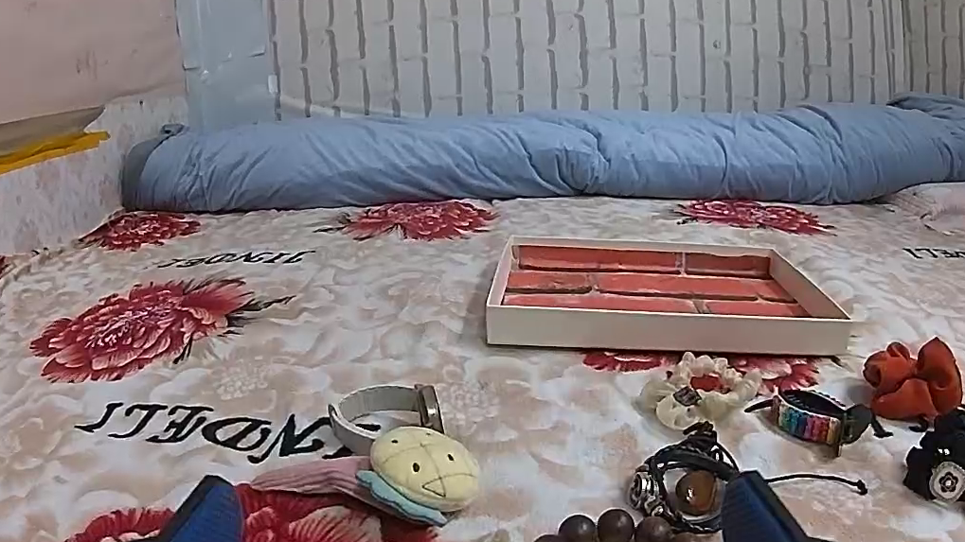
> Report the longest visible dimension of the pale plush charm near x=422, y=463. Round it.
about 6 cm
